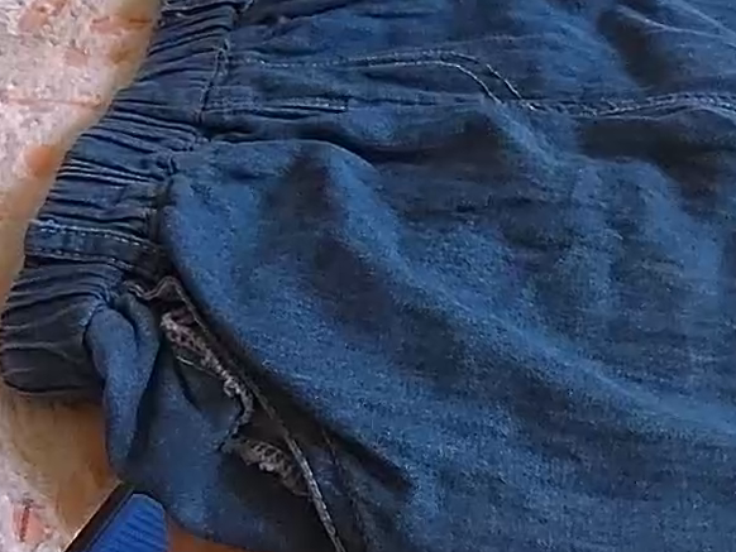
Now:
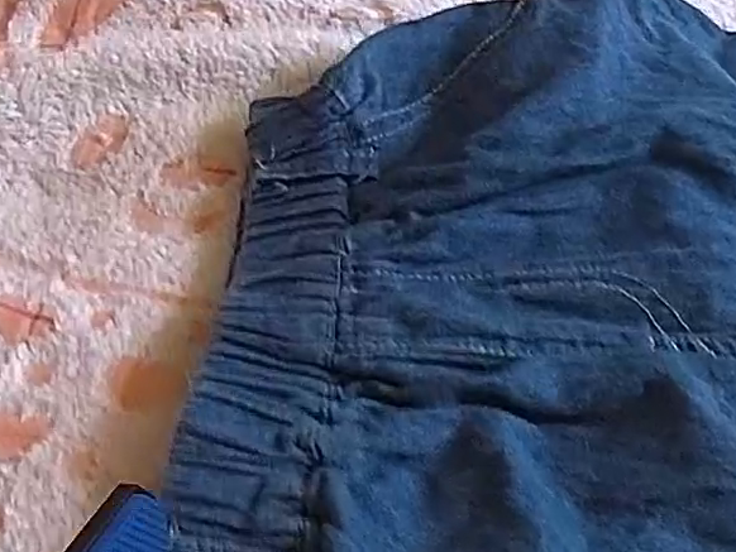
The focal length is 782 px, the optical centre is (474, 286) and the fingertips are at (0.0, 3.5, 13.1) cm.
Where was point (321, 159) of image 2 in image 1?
out of view
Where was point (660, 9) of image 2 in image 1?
out of view
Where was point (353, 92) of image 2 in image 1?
out of view
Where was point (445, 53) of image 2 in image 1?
out of view
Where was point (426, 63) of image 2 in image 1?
out of view
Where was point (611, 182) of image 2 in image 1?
out of view
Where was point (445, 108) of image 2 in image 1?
out of view
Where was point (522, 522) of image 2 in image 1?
[334, 209]
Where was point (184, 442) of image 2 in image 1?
[67, 164]
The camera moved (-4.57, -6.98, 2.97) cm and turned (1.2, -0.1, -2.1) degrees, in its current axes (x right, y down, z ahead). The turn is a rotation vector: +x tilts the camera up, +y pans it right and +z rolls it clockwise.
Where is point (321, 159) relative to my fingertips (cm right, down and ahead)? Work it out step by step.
Match in image 1: out of view, so can't triangulate
Depth ≈ 24.6 cm
Right of the camera = (x − centre x) × depth / focal length = (321 − 474) × 24.6 / 782 = -4.8 cm
Down from the camera = (y − centre y) × depth / focal length = (159 − 286) × 24.6 / 782 = -4.0 cm
From the fingertips = (right, down, depth) − fingertips = (-4.8, -4.0, 24.6) − (0.0, 3.5, 13.1) = (-4.8, -7.5, 11.5) cm
If I closed now, would that point be between the fingertips? no
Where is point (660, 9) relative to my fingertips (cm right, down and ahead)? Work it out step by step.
Match in image 1: out of view, so can't triangulate
Depth ≈ 30.6 cm
Right of the camera ≈ 7.8 cm
Down from the camera ≈ -11.6 cm
From the fingertips = (right, down, depth) − fingertips = (7.8, -11.6, 30.6) − (0.0, 3.5, 13.1) = (7.8, -15.1, 17.5) cm
If I closed now, would that point be between the fingertips? no
